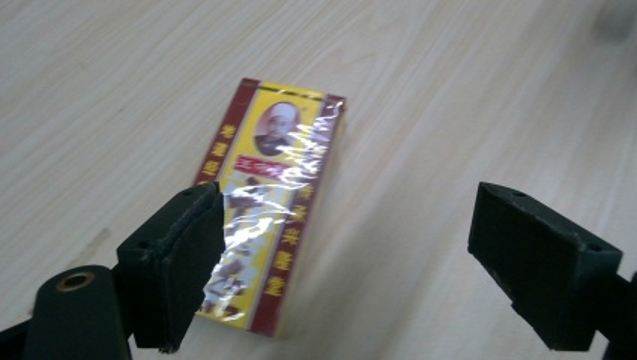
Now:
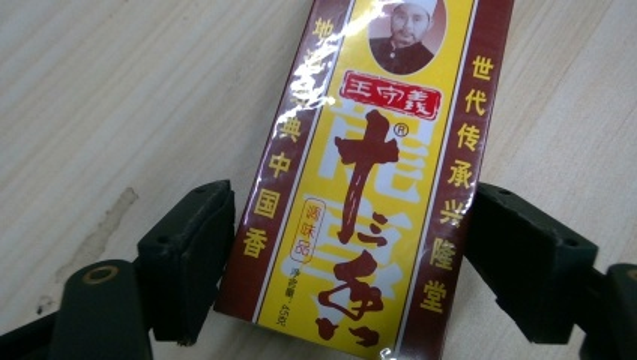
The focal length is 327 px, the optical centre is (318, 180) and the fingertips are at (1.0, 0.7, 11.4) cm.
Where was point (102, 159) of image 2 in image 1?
[90, 210]
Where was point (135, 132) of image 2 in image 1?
[114, 193]
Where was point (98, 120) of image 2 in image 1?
[91, 185]
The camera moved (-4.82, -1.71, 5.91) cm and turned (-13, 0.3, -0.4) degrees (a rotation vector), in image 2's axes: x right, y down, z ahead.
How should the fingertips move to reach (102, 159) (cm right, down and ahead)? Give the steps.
Same point in image 1: (90, 210)
Lens distortion: small
Corrected for the turn = (90, 210) rotated by (13, -0.3, 0.4) degrees = (86, 134)
Shift in y = 134 − 159 = -25 px
Pixels from centre = 134 − 180 = -46 px
Depth = (focal length × move down − pixels from centre × move ahead) / shift = (327 × (-1.71) − (-46) × 5.91) / (-25) = (-559.17 − (-271.86)) / (-25) = -287.31 / (-25) = 11.5 cm
Right of the camera = (x − centre x) × depth / focal length = (102 − 318) × 11.5 / 327 = -7.6 cm
Down from the camera = (y − centre y) × depth / focal length = (159 − 180) × 11.5 / 327 = -0.7 cm
From the fingertips = (right, down, depth) − fingertips = (-7.6, -0.7, 11.5) − (1.0, 0.7, 11.4) = (-8.6, -1.4, 0.1) cm
Would closing now pinch that exact spot? no
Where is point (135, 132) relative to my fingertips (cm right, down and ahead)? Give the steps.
Same point in image 1: (114, 193)
Lens distortion: small
Corrected for the turn = (114, 193) rotated by (13, -0.3, 0.4) degrees = (108, 117)
Shift in x = 108 − 135 = -27 px
Pixels from centre = 108 − 318 = -210 px
Depth = (focal length × move right − pixels from centre × move ahead) / shift = (327 × (-4.82) − (-210) × 5.91) / (-27) = (-1576.14 − (-1241.1)) / (-27) = -335.04 / (-27) = 12.4 cm
Right of the camera = (x − centre x) × depth / focal length = (135 − 318) × 12.4 / 327 = -6.9 cm
Down from the camera = (y − centre y) × depth / focal length = (132 − 180) × 12.4 / 327 = -1.8 cm
From the fingertips = (right, down, depth) − fingertips = (-6.9, -1.8, 12.4) − (1.0, 0.7, 11.4) = (-7.9, -2.5, 1.0) cm
Would closing now pinch that exact spot? no
